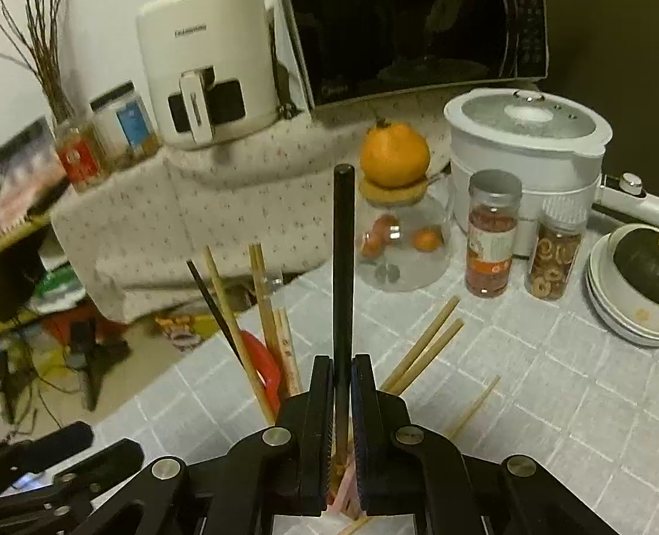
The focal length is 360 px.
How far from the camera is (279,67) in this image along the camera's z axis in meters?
0.565

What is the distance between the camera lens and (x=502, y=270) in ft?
1.229

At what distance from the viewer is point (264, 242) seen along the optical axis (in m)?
0.662

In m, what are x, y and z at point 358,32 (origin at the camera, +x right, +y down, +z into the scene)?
(0.038, -0.339, 0.440)

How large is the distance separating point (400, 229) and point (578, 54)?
2.078 ft

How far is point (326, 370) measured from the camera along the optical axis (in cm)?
10.8

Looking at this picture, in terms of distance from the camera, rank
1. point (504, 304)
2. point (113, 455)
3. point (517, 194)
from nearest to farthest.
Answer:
point (113, 455)
point (517, 194)
point (504, 304)

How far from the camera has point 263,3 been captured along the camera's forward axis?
19.56 inches

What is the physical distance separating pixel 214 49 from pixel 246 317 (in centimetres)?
41.4

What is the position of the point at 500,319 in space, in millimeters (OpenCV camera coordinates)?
(196, 59, 378)

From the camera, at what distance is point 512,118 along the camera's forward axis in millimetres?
382

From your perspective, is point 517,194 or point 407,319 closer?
point 517,194

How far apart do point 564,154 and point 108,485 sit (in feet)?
1.506

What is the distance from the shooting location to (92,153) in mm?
535

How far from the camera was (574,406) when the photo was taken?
0.908 feet

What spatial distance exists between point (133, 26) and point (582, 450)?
1.054m

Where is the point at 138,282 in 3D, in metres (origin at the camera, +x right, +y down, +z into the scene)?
(-0.392, 0.029, 0.664)

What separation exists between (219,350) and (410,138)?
335 millimetres

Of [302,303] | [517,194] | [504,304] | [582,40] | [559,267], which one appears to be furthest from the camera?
[582,40]

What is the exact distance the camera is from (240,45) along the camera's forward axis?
19.25 inches

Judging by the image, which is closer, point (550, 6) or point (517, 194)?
point (517, 194)

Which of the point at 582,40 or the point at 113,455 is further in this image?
the point at 582,40

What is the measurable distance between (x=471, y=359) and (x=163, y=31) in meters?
0.634
